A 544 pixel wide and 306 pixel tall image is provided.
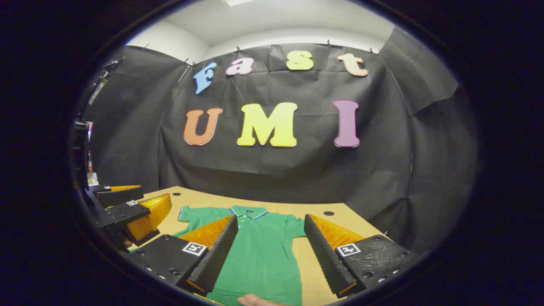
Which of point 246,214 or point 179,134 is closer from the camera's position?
point 246,214

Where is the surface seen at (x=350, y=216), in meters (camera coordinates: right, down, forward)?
(0.375, 0.328, 0.525)

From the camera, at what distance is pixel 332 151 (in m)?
0.686

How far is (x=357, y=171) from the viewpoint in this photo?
2.178 ft

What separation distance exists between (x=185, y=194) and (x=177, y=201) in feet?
0.446

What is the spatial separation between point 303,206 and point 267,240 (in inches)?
14.57

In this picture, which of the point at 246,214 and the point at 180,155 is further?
the point at 180,155

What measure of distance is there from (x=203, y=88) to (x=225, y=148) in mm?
653

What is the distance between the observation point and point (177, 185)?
0.823 m

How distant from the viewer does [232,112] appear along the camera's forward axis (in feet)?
2.748

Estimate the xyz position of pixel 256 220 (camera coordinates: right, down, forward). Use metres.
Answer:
(-0.069, 0.294, 0.496)

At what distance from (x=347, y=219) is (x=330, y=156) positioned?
0.387 meters

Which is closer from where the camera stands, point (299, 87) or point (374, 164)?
point (374, 164)

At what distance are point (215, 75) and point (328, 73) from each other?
0.884 meters

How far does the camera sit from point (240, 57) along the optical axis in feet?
2.769

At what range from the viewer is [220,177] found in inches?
30.90

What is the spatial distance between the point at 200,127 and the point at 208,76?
0.551 metres

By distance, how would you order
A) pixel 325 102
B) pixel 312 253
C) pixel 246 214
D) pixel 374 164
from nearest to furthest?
pixel 312 253, pixel 246 214, pixel 374 164, pixel 325 102

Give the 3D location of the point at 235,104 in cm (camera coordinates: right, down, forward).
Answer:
(-26.1, -40.4, 84.2)

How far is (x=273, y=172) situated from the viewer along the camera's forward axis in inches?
29.53

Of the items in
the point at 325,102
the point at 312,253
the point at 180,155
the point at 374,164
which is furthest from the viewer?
the point at 180,155

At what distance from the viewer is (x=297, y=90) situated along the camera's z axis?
0.779m

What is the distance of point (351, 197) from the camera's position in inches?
27.02
